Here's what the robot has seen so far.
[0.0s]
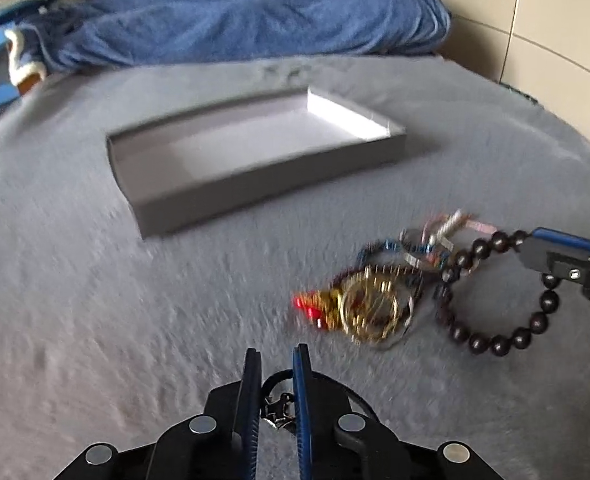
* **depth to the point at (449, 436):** 147 millimeters.
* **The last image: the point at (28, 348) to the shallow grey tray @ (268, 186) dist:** 230 millimeters.
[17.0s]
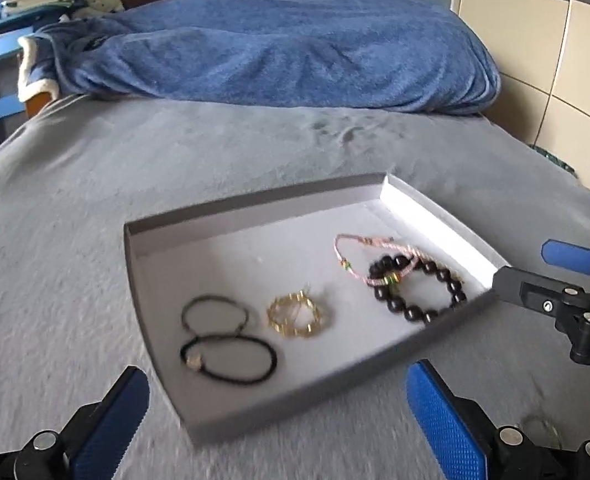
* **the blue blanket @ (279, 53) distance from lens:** 782 millimeters.
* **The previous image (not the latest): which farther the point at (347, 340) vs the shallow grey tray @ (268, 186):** The shallow grey tray @ (268, 186).
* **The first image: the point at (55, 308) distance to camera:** 201 millimeters.
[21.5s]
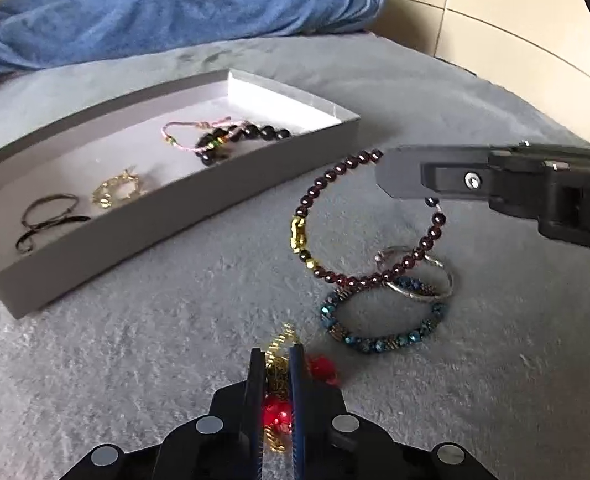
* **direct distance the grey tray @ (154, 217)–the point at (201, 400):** 102 millimeters.
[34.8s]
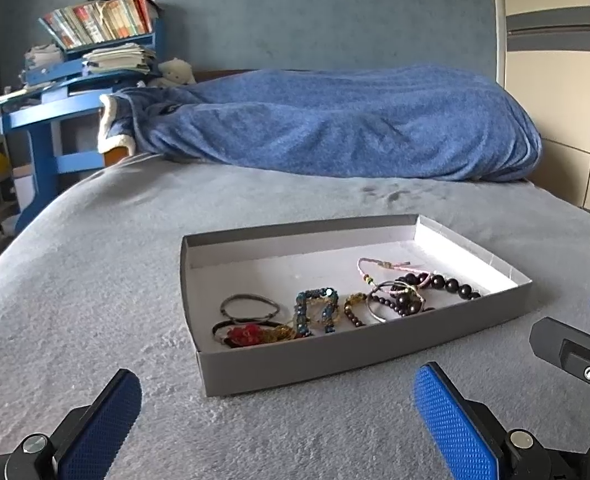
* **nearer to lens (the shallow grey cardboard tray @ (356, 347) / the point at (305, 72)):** The shallow grey cardboard tray @ (356, 347).
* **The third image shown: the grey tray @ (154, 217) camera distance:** 177 millimeters.
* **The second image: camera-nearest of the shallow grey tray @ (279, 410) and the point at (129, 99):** The shallow grey tray @ (279, 410).
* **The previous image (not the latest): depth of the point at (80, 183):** 234 millimeters.
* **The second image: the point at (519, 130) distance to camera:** 1329 millimeters.
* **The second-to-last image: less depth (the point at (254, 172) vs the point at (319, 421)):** The point at (319, 421).
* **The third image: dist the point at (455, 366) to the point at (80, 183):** 289 millimeters.
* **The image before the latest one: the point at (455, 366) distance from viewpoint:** 149 millimeters.
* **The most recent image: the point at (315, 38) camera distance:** 1534 millimeters.
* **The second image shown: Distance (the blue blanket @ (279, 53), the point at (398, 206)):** 614 millimeters.
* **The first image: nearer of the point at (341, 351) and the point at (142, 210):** The point at (341, 351).
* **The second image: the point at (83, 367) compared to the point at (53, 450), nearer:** The point at (53, 450).
